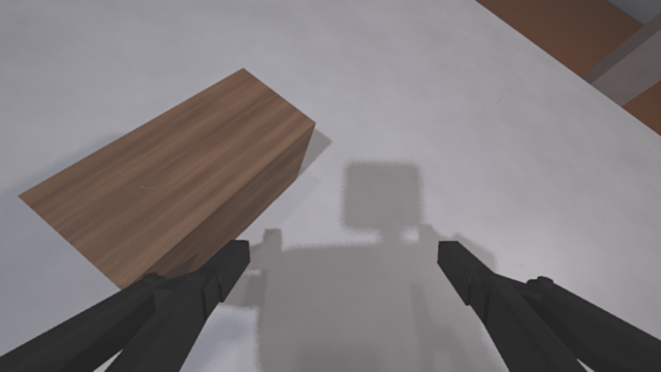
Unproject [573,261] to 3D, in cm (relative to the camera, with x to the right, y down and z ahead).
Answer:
(20.8, 6.5, 25.9)

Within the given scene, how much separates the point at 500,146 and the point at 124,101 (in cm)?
33.6

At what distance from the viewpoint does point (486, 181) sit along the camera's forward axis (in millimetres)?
280

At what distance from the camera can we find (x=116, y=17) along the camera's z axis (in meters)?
0.255

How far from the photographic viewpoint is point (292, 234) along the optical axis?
20.3 centimetres

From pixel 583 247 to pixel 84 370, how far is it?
0.348 metres

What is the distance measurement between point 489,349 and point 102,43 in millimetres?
360

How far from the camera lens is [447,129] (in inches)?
11.86

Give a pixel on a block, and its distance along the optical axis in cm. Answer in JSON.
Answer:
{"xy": [178, 182], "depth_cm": 13.3}

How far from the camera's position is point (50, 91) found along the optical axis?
206 mm

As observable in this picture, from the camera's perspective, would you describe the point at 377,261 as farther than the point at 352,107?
No

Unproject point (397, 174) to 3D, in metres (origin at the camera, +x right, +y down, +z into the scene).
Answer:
(0.056, -0.010, 0.254)

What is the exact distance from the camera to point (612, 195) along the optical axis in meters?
0.322

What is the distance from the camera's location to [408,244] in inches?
8.79

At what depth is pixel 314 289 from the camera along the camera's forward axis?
0.619 feet

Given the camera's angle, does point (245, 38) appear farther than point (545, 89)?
No

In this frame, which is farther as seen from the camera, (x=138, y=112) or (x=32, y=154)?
(x=138, y=112)

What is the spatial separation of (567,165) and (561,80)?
0.172 meters
